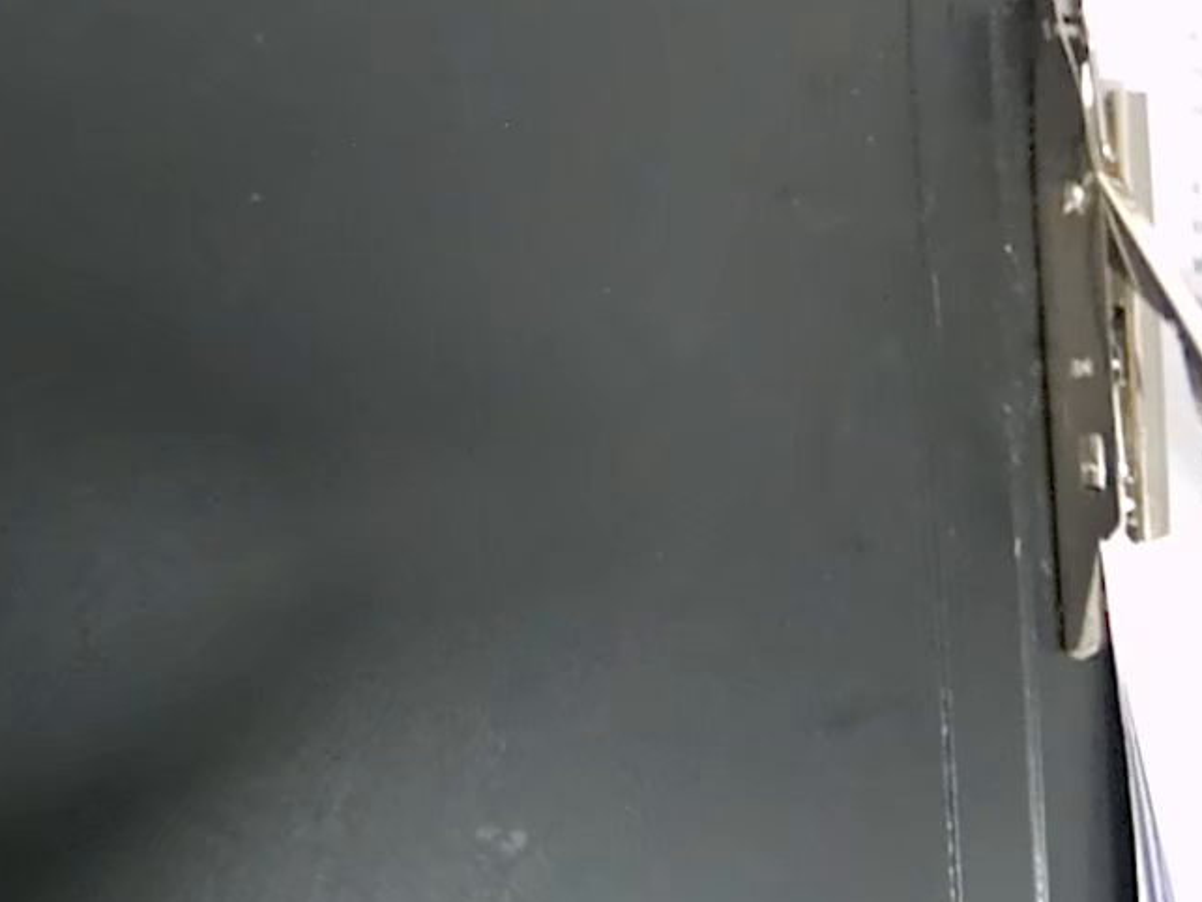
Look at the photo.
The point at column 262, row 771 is 0.000 m above the tabletop.
